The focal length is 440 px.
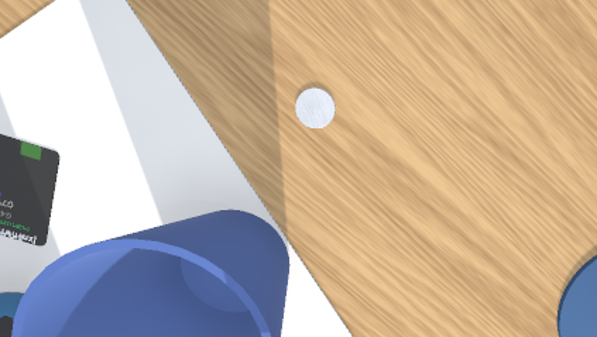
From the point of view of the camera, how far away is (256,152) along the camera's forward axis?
240 millimetres

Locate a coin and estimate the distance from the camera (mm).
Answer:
[315,107], 229 mm

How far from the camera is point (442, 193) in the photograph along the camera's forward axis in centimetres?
22.5

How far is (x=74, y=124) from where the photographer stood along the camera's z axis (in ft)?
0.83

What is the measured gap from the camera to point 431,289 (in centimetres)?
23.3

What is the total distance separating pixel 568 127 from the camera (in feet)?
0.69

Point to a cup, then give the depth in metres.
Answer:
(148, 330), 0.214 metres
